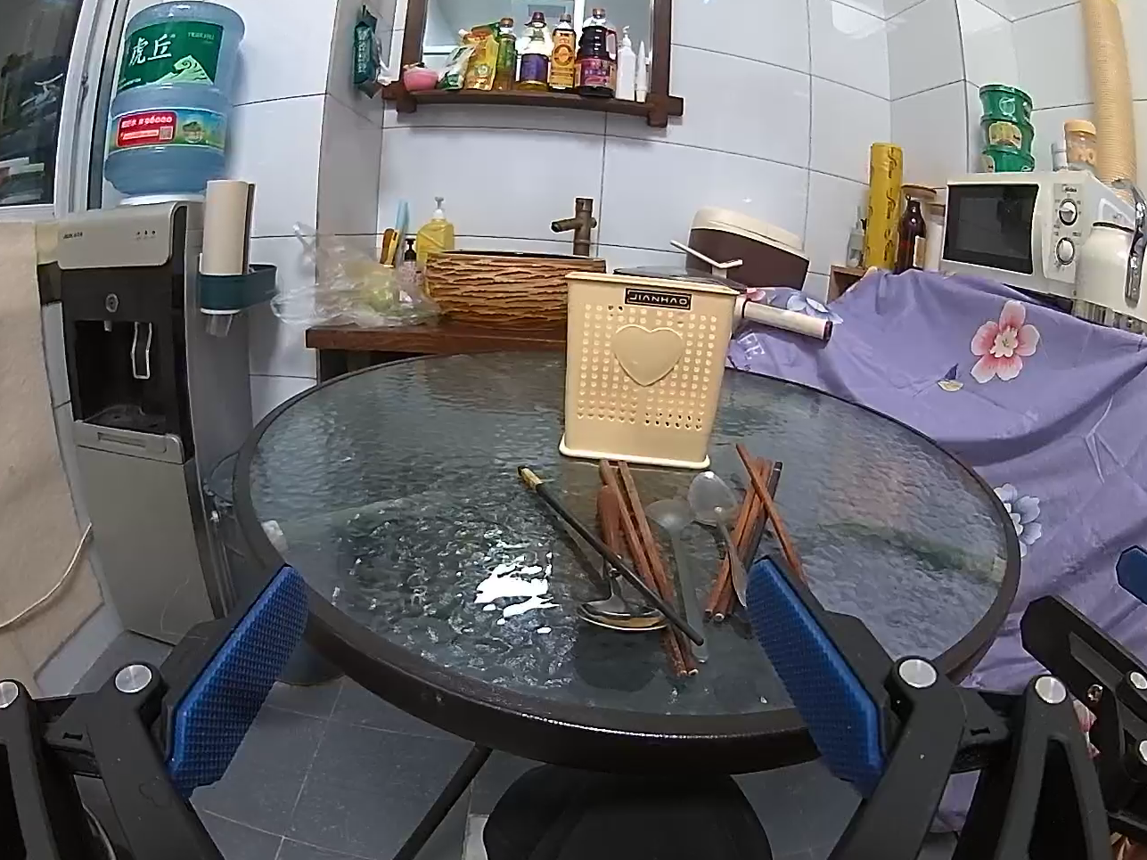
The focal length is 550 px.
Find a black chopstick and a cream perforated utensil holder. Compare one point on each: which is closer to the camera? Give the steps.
Black chopstick: at (601, 550), depth: about 32.4 cm
Cream perforated utensil holder: at (647, 372), depth: about 44.4 cm
Compare the depths: 32.4 < 44.4
Closer: black chopstick
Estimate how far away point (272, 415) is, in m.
0.532
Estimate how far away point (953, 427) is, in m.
0.688
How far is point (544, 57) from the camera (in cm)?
117.2
